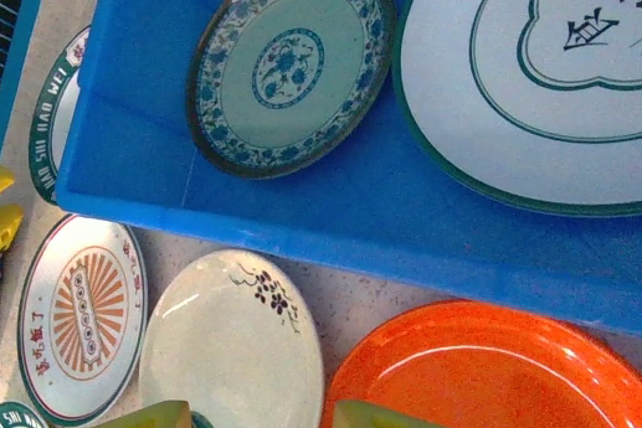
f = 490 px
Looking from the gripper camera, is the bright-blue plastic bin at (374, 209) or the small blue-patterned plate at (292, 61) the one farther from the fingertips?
small blue-patterned plate

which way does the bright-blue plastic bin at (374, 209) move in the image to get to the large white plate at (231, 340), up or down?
down

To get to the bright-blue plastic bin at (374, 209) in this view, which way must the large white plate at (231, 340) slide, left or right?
right

